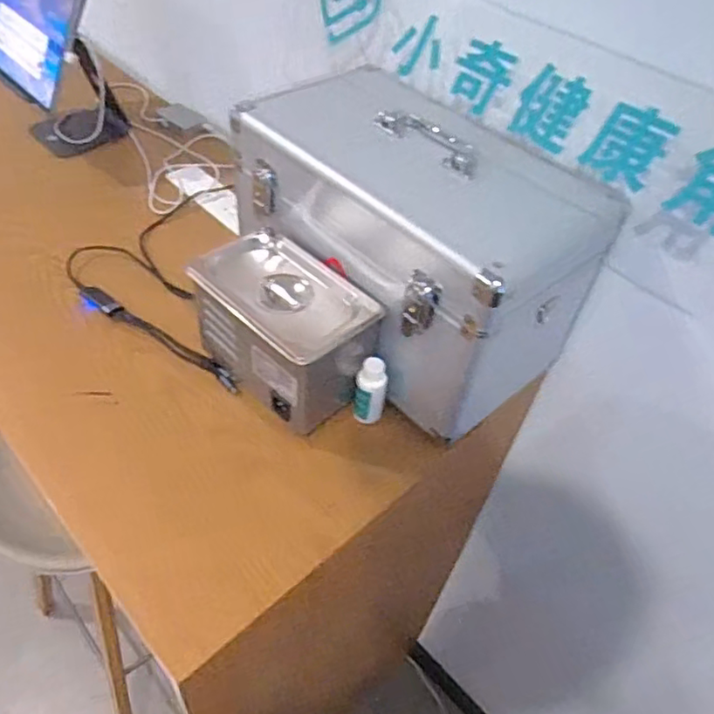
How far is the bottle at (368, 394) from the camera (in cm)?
60.8
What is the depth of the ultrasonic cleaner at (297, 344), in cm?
61.3
